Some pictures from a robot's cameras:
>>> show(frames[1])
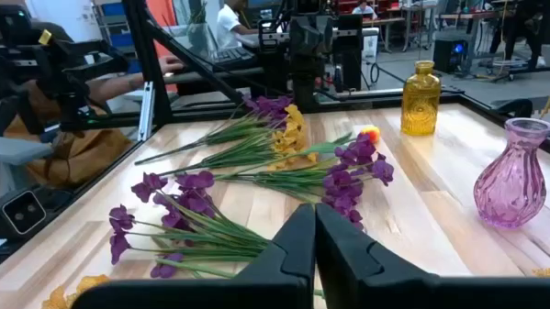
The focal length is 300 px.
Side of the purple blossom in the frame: left.
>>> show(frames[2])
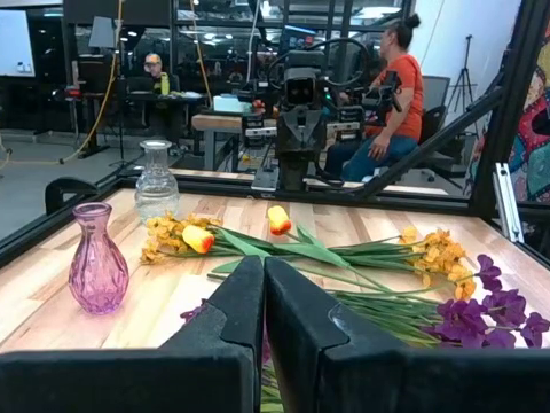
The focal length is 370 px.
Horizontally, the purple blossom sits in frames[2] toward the right.
